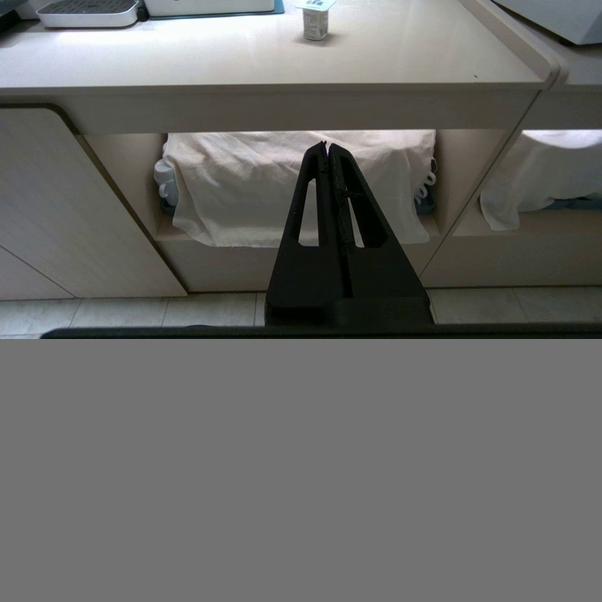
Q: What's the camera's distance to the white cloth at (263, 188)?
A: about 32.7 inches
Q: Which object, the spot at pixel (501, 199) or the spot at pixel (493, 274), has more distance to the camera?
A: the spot at pixel (493, 274)
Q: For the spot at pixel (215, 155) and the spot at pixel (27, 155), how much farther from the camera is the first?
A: about 9.6 inches
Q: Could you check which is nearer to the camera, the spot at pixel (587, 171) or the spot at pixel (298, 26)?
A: the spot at pixel (298, 26)
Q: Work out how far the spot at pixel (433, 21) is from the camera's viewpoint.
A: about 25.7 inches
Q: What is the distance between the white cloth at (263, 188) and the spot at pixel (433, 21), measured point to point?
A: about 22.1 inches
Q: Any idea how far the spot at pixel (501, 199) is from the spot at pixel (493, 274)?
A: about 13.5 inches
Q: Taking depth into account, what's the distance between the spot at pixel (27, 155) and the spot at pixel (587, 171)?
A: about 51.0 inches
